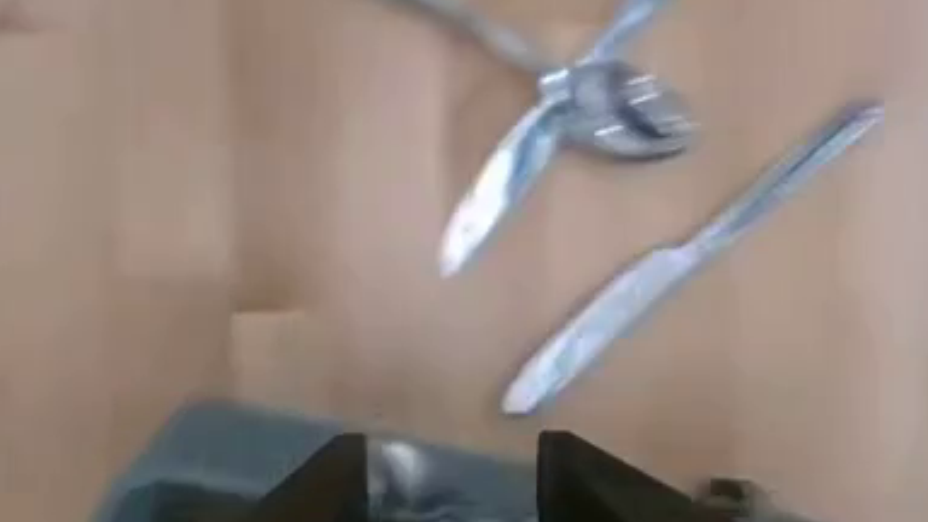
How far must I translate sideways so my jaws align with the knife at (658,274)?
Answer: Right 117 mm.
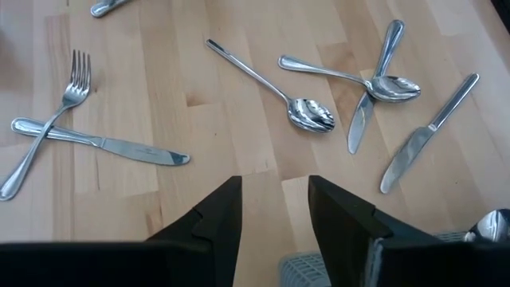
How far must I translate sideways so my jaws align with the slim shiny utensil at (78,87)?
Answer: Left 232 mm.
